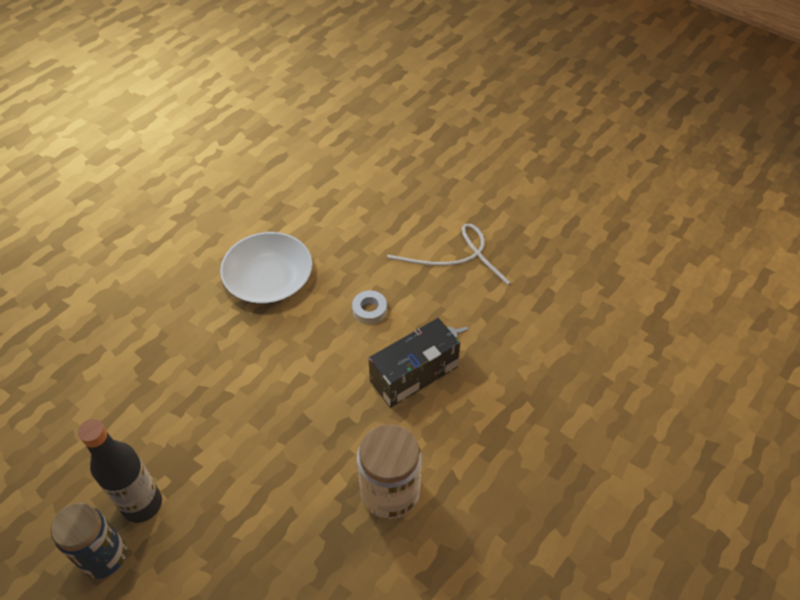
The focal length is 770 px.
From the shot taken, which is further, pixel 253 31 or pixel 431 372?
pixel 253 31

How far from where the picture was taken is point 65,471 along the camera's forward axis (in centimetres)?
115.4

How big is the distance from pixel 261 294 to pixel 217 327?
0.315 feet

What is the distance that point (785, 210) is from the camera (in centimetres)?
147.1

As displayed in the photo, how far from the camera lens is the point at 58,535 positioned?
970 mm

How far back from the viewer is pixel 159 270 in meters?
1.385

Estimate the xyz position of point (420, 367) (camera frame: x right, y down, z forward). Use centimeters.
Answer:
(3.1, 10.3, 117.9)

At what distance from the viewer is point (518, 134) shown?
1601 mm

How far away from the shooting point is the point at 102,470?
3.224ft

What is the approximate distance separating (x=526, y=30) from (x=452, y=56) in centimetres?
20.5

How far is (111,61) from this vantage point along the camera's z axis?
5.738ft

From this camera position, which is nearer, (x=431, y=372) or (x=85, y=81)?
(x=431, y=372)

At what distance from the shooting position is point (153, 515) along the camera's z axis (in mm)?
1110

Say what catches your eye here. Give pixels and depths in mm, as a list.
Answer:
- jar (389, 471): 1008 mm

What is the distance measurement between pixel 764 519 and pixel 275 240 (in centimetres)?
91.0

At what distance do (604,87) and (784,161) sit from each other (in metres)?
0.401

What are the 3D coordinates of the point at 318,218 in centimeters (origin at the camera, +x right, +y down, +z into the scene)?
(-15.4, -15.4, 146.0)

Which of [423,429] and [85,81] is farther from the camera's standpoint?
[85,81]
